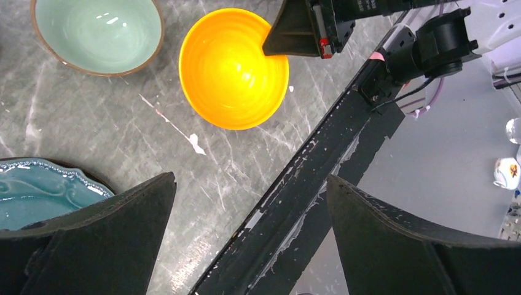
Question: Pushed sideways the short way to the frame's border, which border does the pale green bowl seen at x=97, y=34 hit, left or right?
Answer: Left

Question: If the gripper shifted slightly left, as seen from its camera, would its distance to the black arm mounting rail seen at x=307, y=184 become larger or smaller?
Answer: Larger

